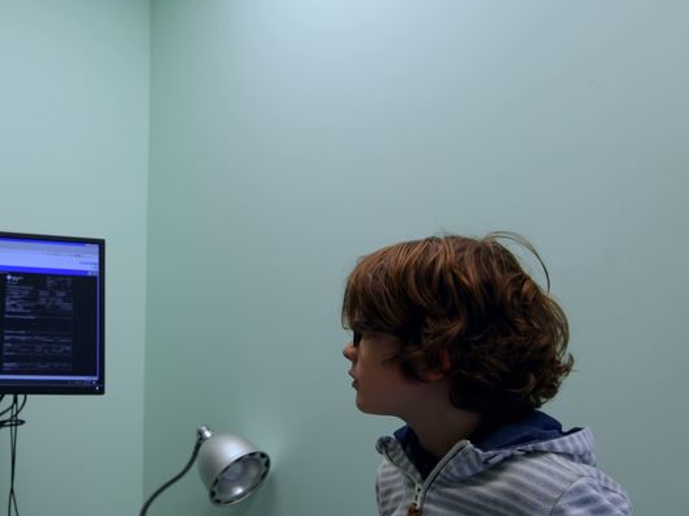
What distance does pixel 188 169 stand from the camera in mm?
2657

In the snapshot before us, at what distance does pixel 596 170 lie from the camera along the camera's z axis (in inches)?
68.3

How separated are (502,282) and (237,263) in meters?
1.28

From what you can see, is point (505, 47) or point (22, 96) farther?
point (22, 96)

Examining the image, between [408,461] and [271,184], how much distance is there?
125 cm

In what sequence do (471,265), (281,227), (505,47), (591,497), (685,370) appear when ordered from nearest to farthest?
(591,497)
(471,265)
(685,370)
(505,47)
(281,227)

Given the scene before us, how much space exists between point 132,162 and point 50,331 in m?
0.97

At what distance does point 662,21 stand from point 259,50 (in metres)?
1.15

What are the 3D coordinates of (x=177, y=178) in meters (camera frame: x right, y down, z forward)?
(-0.51, -0.24, 2.69)

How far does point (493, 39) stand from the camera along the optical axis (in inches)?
76.0

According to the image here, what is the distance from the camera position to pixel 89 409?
8.31 ft

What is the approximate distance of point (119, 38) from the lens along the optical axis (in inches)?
111

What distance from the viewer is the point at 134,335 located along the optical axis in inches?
106

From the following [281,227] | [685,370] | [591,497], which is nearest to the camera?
[591,497]

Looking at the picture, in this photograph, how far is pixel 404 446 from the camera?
1.31 m

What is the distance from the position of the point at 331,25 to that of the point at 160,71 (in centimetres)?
78

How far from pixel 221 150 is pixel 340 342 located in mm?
747

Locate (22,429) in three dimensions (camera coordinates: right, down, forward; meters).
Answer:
(-0.88, 0.47, 2.38)

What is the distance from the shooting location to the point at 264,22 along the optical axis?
250 centimetres

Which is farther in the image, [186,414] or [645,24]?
[186,414]

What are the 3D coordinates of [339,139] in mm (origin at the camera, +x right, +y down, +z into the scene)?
(-16, -292, 2223)

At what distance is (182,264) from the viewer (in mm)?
2618

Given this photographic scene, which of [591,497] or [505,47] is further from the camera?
[505,47]
